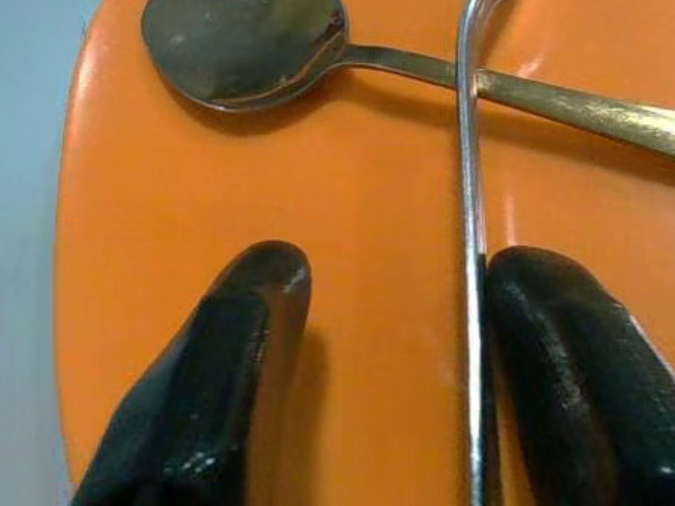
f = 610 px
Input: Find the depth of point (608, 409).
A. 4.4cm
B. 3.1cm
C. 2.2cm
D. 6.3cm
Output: D
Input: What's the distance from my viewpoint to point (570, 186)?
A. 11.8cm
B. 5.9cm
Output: A
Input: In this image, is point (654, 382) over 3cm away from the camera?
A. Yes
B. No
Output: A
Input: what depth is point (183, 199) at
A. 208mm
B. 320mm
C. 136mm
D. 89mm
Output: C
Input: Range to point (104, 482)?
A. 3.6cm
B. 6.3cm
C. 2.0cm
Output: B
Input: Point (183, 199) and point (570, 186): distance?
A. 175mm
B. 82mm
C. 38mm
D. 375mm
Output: B
